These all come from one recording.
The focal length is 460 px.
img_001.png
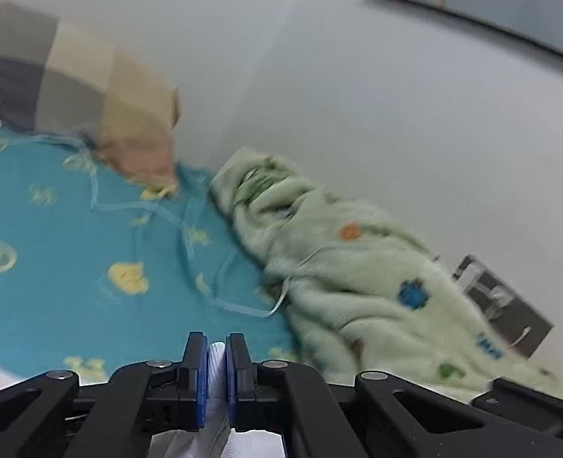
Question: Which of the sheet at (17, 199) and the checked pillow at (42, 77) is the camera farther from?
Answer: The checked pillow.

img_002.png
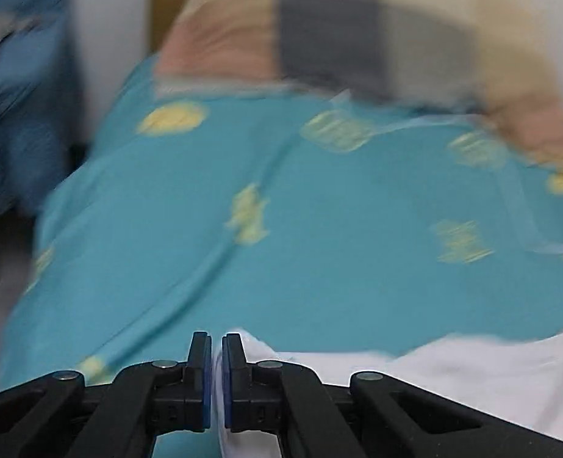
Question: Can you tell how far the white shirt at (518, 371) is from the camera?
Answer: 26.7 centimeters.

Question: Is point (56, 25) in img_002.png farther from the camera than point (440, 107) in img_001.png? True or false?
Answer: False.

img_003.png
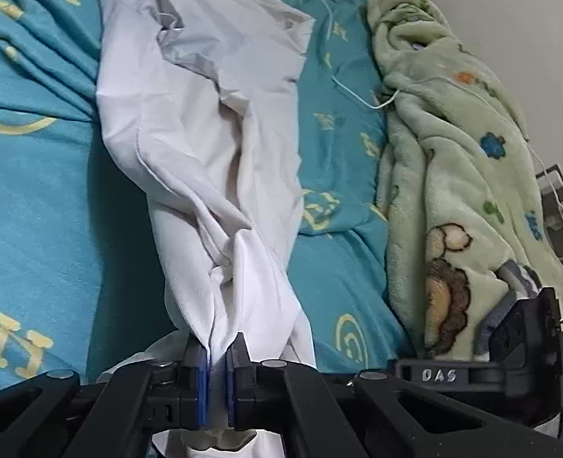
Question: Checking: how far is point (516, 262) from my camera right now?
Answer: 59.7 centimeters.

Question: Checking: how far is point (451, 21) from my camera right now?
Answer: 125.7 centimeters.

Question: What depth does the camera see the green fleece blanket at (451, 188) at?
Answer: 61.7 centimeters.

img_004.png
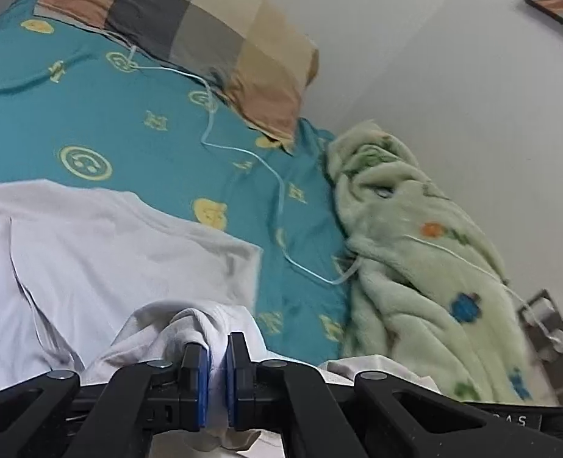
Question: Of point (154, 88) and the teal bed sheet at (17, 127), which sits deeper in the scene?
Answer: Point (154, 88).

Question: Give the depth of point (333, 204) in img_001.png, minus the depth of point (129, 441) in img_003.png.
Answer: 79.9 centimeters.

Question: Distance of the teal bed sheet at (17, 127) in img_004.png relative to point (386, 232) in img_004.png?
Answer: 62.0 centimeters.

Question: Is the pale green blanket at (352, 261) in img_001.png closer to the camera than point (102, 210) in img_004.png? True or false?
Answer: False.

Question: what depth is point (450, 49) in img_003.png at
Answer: 85.3 centimeters.

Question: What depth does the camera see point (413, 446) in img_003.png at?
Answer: 6.8 centimeters.

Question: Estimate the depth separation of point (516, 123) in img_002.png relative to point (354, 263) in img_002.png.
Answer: 29.0 centimeters.

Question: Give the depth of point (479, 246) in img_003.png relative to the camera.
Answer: 55.6 centimeters.

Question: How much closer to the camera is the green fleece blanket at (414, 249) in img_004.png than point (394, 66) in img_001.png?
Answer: 46.4 centimeters.

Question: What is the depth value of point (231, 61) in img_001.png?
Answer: 147.8 centimeters.

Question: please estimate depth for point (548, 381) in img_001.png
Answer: 59.6 centimeters.

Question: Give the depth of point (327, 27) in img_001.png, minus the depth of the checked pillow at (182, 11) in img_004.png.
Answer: 40.7 centimeters.

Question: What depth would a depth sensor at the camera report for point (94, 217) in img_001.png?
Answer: 70.0 centimeters.

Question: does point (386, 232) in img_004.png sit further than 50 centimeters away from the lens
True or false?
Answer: True.

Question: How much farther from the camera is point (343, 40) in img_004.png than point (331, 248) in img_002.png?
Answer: 107.2 centimeters.

